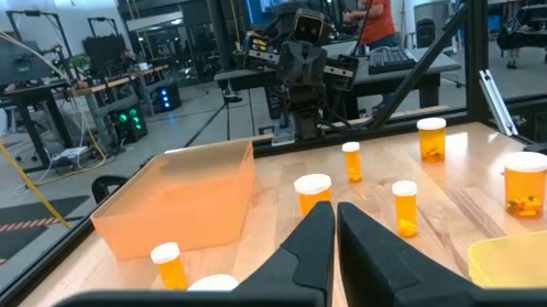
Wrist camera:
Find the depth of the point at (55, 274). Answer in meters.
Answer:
0.5 m
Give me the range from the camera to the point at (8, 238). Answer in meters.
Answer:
2.7 m
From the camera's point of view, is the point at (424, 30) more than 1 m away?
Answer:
yes
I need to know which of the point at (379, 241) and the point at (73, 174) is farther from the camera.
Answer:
the point at (73, 174)
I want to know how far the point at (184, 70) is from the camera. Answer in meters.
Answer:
5.2 m
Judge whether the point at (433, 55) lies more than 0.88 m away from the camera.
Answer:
no
